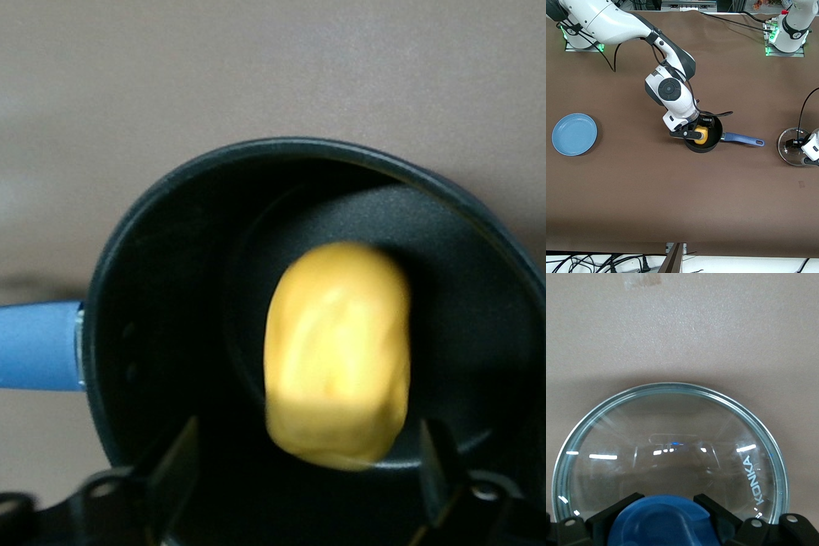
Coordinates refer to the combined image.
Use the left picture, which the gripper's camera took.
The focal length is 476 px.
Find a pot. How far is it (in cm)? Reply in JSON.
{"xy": [146, 275], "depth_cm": 18.1}
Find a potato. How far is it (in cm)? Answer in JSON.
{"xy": [338, 354], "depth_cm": 16.1}
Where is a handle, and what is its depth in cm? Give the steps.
Pixel: (10, 350)
Edges: (15, 306), (15, 388)
Span in the image = 388 - 306 = 82 px
True span ≈ 3.3 cm
Depth = focal length × true span / span in the image = 476 × 3.3 / 82 = 19.2 cm
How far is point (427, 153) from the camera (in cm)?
20.3
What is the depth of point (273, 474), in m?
0.215
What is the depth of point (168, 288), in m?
0.196
